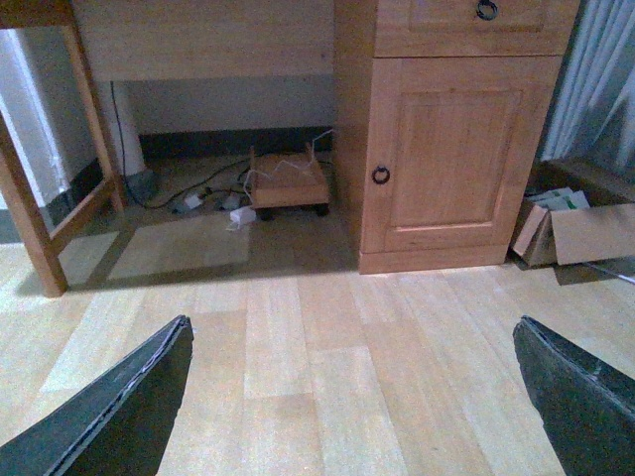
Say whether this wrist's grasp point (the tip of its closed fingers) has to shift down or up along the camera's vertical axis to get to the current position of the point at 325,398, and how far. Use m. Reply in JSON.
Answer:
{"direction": "down", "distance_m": 0.263}

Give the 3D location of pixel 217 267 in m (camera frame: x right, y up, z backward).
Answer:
(-0.274, -0.067, -1.083)

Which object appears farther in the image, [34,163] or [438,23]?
[34,163]

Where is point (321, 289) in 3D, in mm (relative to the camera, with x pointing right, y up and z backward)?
(11, -117, -999)

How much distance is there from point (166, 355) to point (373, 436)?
0.66 meters

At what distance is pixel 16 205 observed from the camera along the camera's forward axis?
0.84 m

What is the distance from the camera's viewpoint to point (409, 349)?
82.4 centimetres

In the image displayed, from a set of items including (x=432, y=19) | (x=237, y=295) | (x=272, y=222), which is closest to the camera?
(x=432, y=19)

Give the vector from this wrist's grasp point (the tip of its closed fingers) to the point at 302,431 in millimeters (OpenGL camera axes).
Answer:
(-34, -297, -564)

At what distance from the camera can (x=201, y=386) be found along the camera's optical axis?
2.463 feet

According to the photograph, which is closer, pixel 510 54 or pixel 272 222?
pixel 510 54

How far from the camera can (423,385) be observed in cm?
74.5

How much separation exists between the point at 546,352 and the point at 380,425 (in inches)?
25.86

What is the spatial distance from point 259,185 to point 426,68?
0.71 m

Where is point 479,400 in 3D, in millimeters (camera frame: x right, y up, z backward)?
(296, -288, -717)

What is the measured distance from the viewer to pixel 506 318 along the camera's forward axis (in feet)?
2.95

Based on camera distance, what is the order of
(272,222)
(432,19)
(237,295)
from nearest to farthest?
(432,19) → (237,295) → (272,222)

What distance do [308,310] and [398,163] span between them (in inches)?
15.87

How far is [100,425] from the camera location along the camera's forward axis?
0.07 metres

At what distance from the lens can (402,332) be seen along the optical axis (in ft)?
2.85

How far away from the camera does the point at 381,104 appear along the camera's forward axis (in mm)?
840

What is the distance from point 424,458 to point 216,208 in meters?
1.02

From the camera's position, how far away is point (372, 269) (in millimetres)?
1050

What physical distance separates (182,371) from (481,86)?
91.9 cm

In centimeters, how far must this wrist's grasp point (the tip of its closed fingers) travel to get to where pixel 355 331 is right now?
79.5

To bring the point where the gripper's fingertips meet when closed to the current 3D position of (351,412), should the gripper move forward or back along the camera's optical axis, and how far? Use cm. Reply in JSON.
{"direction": "forward", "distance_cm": 59.7}
